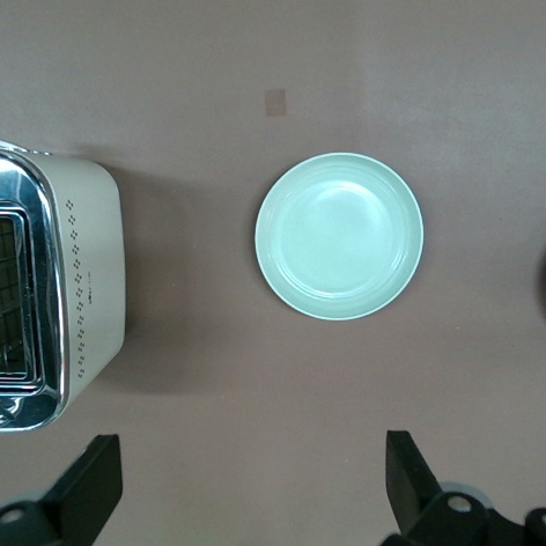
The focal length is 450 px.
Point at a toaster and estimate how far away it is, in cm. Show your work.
Position in the image: (17, 240)
Endpoints: (17, 146), (17, 430)
Size in pixels = 430 − 146 = 284 px
Real size ≈ 24.7 cm
Depth = focal length × real size ÷ size in pixels = 450 × 24.7 ÷ 284 = 39.1 cm
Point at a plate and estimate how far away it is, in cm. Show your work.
Position in the image: (339, 227)
Endpoints: (255, 236), (422, 236)
Size in pixels = 422 − 255 = 167 px
Real size ≈ 20.0 cm
Depth = focal length × real size ÷ size in pixels = 450 × 20.0 ÷ 167 = 53.9 cm
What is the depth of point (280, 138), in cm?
52.9
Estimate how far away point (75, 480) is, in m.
0.119
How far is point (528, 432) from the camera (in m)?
0.612
